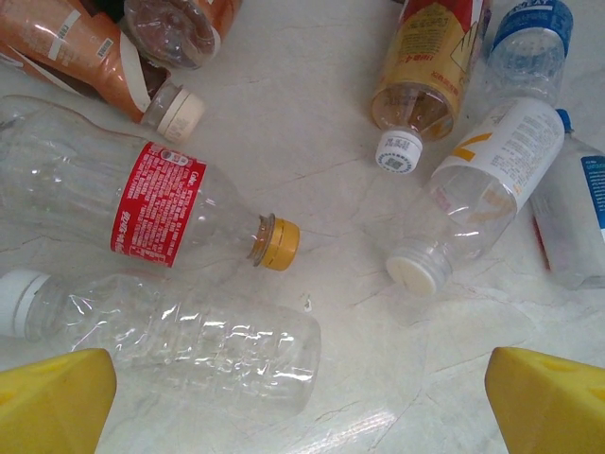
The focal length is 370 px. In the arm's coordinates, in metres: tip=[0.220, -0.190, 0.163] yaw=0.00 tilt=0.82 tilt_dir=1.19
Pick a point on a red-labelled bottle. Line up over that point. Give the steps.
Red-labelled bottle: at (142, 203)
Where the gripper would land: (224, 355)
Offset right in the picture ≈ -0.043 m
Offset up in the picture ≈ 0.068 m
Picture right, in the arm's axes = (cos(yaw), sin(yaw)) = (cos(0.00), sin(0.00)) = (1.000, 0.000)
Picture up, in the arm's axes = (-sin(yaw), cos(yaw)) = (0.000, 1.000)
Move = offset right × picture right + offset up × picture up = -0.043 × (1.000, 0.000) + 0.068 × (0.000, 1.000) = (-0.043, 0.068) m
Goal = tip + move = (0.220, -0.190) + (-0.043, 0.068) = (0.177, -0.122) m
Distance to move = √((-0.043)² + 0.068²) = 0.080 m
Already lined up (within 0.02 m)? 0.080 ≥ 0.02, so no
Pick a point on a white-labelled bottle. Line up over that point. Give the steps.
White-labelled bottle: at (473, 194)
Where the gripper would land: (224, 355)
Offset right in the picture ≈ 0.164 m
Offset up in the picture ≈ 0.103 m
Picture right, in the arm's axes = (cos(yaw), sin(yaw)) = (cos(0.00), sin(0.00)) = (1.000, 0.000)
Picture up, in the arm's axes = (-sin(yaw), cos(yaw)) = (0.000, 1.000)
Move = offset right × picture right + offset up × picture up = 0.164 × (1.000, 0.000) + 0.103 × (0.000, 1.000) = (0.164, 0.103) m
Goal = tip + move = (0.220, -0.190) + (0.164, 0.103) = (0.384, -0.087) m
Distance to move = √(0.164² + 0.103²) = 0.194 m
Already lined up (within 0.02 m)? 0.194 ≥ 0.02, so no
